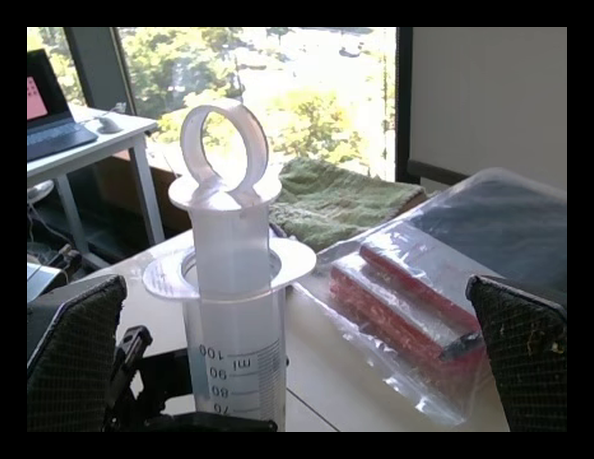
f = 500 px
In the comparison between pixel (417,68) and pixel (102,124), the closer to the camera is pixel (417,68).
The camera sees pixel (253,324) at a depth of 195mm.
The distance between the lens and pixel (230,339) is 195mm.
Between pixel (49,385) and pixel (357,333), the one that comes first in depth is pixel (49,385).
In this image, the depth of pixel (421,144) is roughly 976mm.
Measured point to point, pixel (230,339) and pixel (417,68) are 829mm apart.
